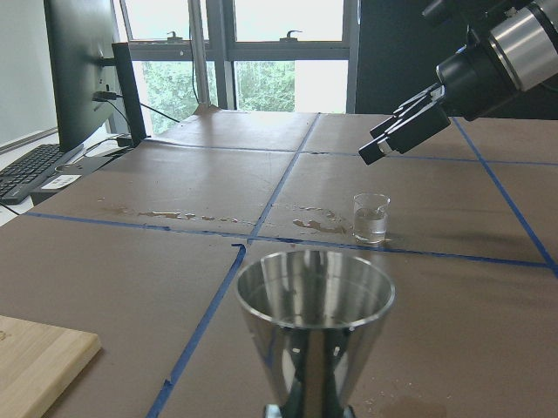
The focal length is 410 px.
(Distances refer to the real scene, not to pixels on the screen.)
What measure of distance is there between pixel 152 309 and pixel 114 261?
0.411ft

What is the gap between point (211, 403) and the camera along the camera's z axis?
1.125 feet

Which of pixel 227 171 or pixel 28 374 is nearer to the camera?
pixel 28 374

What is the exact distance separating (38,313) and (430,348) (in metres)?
0.42

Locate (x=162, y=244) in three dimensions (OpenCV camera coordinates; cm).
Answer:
(-16.7, 4.7, 57.9)

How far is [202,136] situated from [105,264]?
1.984 feet

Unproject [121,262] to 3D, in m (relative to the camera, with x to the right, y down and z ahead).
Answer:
(-0.210, 0.068, 0.539)

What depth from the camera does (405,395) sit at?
0.35 metres

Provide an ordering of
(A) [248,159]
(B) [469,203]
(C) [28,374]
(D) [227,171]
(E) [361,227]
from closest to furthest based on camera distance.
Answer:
(C) [28,374]
(E) [361,227]
(B) [469,203]
(D) [227,171]
(A) [248,159]

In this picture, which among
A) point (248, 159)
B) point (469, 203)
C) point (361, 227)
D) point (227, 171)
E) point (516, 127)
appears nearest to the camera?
point (361, 227)

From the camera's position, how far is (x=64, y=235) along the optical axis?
60.6 centimetres

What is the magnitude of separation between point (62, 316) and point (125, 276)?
8.6cm

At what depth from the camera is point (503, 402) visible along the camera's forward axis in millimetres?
338

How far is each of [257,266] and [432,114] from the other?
0.28 meters

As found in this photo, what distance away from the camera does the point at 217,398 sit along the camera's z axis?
1.140 feet

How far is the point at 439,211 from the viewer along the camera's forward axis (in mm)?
659

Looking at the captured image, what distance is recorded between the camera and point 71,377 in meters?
0.36

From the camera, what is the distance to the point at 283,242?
0.58 m

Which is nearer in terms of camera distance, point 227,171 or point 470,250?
point 470,250

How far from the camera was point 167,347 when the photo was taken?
40.1cm

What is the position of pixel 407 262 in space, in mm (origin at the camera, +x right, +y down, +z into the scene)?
(167, 67, 528)

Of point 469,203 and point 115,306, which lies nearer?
point 115,306

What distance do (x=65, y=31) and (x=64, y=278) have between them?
556 millimetres
